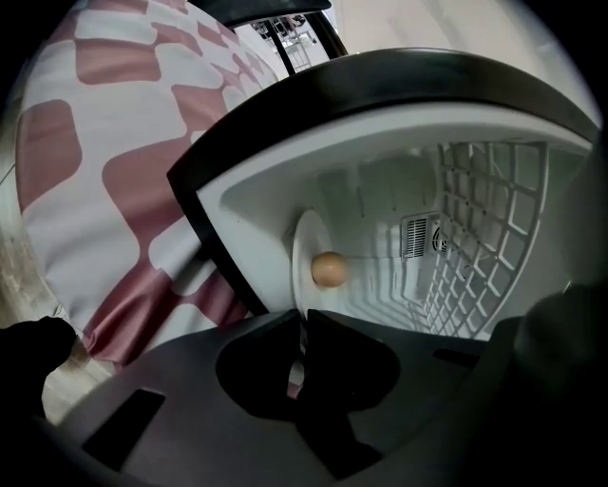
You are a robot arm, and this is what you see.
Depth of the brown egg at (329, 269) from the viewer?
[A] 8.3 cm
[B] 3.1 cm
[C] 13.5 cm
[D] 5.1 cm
C
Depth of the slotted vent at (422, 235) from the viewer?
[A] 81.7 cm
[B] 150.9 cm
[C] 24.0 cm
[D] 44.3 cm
C
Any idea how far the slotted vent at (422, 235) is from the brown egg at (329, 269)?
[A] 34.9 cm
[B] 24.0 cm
B
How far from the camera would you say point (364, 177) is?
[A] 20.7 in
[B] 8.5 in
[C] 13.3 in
B
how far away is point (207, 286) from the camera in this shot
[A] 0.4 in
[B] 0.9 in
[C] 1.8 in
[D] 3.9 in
D
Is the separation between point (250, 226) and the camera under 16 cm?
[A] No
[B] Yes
B
